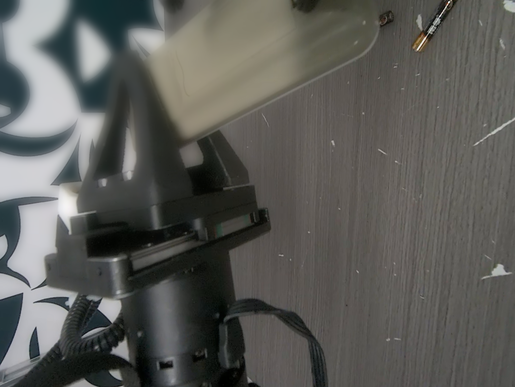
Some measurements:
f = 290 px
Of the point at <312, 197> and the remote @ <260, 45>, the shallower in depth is the remote @ <260, 45>.
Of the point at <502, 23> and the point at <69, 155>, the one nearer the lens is the point at <502, 23>.
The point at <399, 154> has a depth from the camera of 0.293 metres.
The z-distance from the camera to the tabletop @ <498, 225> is 0.249 metres.
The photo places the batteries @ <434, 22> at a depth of 0.247 metres.
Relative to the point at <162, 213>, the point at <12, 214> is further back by 0.420 metres.
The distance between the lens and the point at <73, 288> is 0.113 metres.
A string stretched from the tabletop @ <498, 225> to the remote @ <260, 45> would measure 0.251 metres.
